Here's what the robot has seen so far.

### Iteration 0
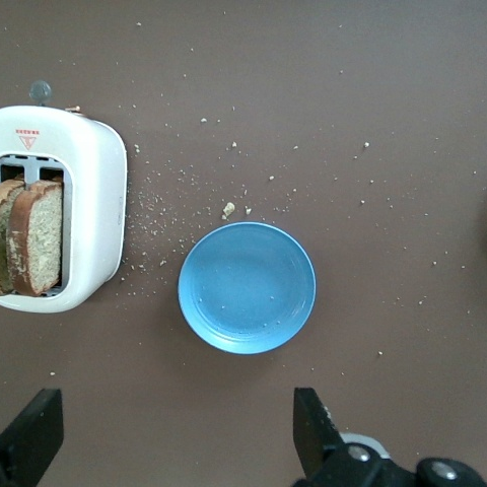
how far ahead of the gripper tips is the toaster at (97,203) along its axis 27.1 cm.

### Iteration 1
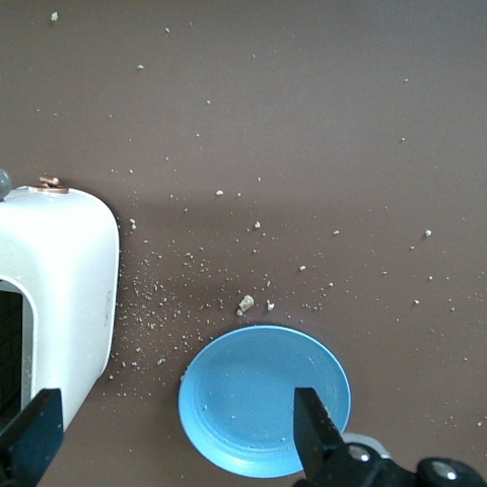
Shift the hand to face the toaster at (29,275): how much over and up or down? Left by 11.5 cm, up by 3.2 cm.

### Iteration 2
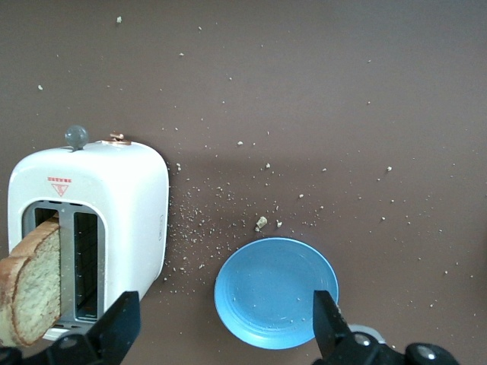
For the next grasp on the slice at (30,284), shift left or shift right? Left.
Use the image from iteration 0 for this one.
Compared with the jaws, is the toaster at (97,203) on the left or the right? Left.
